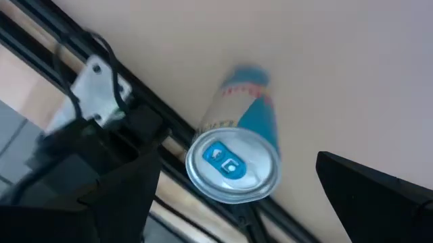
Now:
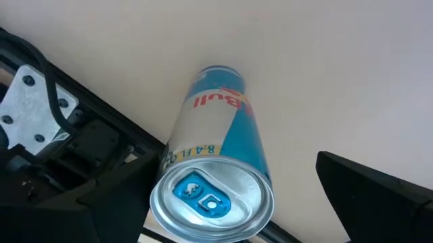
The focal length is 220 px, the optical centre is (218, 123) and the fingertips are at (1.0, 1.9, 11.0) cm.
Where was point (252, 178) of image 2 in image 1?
[264, 149]
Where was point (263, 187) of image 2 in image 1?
[272, 158]
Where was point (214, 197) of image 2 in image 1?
[233, 161]
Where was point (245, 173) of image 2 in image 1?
[257, 145]
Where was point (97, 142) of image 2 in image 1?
[144, 124]
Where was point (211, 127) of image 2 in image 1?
[233, 108]
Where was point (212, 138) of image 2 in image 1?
[232, 115]
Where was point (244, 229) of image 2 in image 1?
[256, 193]
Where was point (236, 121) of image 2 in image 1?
[253, 106]
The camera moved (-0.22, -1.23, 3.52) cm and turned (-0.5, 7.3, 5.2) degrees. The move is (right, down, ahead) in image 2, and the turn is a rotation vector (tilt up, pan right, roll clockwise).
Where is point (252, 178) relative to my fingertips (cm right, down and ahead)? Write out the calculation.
Same point in image 1: (264, 149)
Lens distortion: small
Without the rotation = (264, 149) rotated by (0.5, -7.3, -5.2) degrees = (237, 144)
Shift in y = 144 - 178 = -34 px
Pixels from centre = 144 - 123 = 21 px
Depth = (focal length * move down - pixels from centre * move ahead) / shift = (220 * (-1.23) - 21 * 3.52) / (-34) = (-270.6 - 73.92) / (-34) = -344.52 / (-34) = 10.1 cm
Right of the camera = (x - centre x) * depth / focal length = (252 - 218) * 10.1 / 220 = 1.6 cm
Down from the camera = (y - centre y) * depth / focal length = (178 - 123) * 10.1 / 220 = 2.5 cm
From the fingertips = (right, down, depth) - fingertips = (1.6, 2.5, 10.1) - (1.0, 1.9, 11.0) = (0.6, 0.6, -0.9) cm
Is that point where the fingertips would close? yes
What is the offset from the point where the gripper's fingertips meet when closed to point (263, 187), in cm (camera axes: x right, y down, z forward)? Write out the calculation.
Same point in image 1: (272, 158)
Lens distortion: small
Without the rotation = (272, 158) rotated by (0.5, -7.3, -5.2) degrees = (246, 152)
Shift in y = 152 - 187 = -35 px
Pixels from centre = 152 - 123 = 29 px
Depth = (focal length * move down - pixels from centre * move ahead) / shift = (220 * (-1.23) - 29 * 3.52) / (-35) = (-270.6 - 102.08) / (-35) = -372.68 / (-35) = 10.6 cm
Right of the camera = (x - centre x) * depth / focal length = (263 - 218) * 10.6 / 220 = 2.2 cm
Down from the camera = (y - centre y) * depth / focal length = (187 - 123) * 10.6 / 220 = 3.1 cm
From the fingertips = (right, down, depth) - fingertips = (2.2, 3.1, 10.6) - (1.0, 1.9, 11.0) = (1.2, 1.2, -0.4) cm
Is that point where the fingertips would close? maybe
